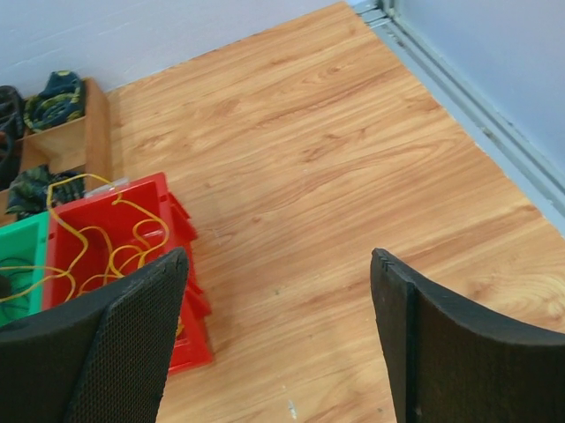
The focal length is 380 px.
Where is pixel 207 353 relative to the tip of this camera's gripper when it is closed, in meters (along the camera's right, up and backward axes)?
(-0.062, -0.101, -0.172)

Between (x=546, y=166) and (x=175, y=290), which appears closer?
(x=175, y=290)

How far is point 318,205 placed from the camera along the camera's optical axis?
416mm

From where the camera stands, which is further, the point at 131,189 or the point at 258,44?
the point at 258,44

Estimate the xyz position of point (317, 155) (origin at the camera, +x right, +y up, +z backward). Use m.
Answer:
(0.042, 0.067, -0.453)

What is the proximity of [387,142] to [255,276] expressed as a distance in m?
0.219

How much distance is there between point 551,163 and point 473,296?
22.5cm

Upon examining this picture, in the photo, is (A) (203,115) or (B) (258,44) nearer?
(A) (203,115)

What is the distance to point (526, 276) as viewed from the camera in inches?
13.11

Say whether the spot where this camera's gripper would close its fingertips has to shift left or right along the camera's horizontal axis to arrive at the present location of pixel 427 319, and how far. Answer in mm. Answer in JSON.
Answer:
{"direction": "right", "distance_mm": 34}

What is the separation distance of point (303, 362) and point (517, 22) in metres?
0.423

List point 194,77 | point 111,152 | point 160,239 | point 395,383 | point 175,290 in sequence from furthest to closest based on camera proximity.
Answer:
point 194,77 > point 111,152 > point 160,239 > point 175,290 > point 395,383

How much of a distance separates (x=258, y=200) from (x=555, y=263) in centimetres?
30.0

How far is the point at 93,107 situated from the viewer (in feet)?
1.702

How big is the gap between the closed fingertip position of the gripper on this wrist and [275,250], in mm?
249

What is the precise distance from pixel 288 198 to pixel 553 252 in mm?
264

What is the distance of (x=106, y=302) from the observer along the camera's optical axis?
0.090 m

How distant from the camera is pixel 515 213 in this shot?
1.199 feet

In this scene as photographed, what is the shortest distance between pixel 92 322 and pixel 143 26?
57.0 cm

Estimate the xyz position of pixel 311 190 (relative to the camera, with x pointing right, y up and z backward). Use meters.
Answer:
(0.033, 0.023, -0.428)

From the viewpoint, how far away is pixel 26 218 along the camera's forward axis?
0.380 meters

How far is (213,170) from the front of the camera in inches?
18.60

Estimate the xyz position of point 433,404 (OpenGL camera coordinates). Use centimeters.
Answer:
(3.3, -4.3, -8.2)

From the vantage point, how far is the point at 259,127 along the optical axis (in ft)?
1.630

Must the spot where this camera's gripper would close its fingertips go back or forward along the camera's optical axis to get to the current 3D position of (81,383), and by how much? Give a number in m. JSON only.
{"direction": "back", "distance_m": 0.074}

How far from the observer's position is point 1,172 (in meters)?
0.450

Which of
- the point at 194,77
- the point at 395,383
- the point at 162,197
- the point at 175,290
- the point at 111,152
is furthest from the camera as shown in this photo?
the point at 194,77
